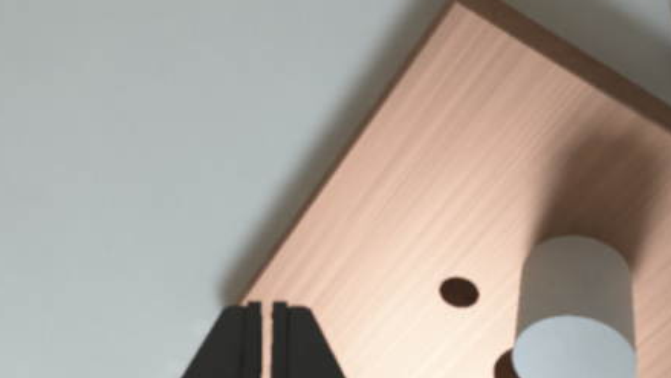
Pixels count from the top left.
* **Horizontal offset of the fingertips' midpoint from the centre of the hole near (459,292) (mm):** 68 mm
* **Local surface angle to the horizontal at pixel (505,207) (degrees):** 0 degrees
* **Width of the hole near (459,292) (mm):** 9 mm
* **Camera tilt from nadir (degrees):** 37 degrees
